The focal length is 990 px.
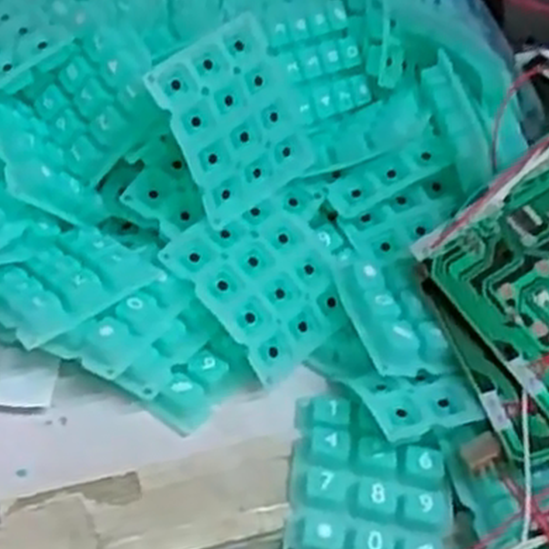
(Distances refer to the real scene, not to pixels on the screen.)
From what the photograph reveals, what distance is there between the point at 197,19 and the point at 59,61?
5.4 centimetres

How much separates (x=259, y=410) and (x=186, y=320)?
38mm

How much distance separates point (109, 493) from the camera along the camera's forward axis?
0.302 metres

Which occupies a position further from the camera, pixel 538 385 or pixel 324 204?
pixel 324 204

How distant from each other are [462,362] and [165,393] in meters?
0.095

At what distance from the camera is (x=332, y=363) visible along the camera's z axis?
13.52 inches

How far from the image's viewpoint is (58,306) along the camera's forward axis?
0.309m

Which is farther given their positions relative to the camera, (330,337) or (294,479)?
(330,337)

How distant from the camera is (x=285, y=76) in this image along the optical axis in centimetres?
35.8

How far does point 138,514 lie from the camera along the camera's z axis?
0.981 feet

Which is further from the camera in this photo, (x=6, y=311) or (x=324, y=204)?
(x=324, y=204)

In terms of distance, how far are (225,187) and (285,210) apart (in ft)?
0.087

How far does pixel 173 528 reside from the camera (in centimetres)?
29.6

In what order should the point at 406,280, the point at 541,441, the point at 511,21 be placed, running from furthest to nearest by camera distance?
the point at 511,21 → the point at 406,280 → the point at 541,441

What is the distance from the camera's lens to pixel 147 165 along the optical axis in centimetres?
35.3

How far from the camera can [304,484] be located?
0.308 metres

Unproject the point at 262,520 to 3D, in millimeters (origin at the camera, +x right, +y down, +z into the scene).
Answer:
(-4, 74, 304)

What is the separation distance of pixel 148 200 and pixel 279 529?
123 mm

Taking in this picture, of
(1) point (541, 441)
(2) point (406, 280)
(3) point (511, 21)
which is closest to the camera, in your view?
(1) point (541, 441)

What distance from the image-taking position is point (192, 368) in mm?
328

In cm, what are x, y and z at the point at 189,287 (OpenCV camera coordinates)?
(-2.8, 0.4, 32.7)

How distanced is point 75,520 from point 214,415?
0.192 feet

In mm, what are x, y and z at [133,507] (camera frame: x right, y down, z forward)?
(-43, 71, 300)
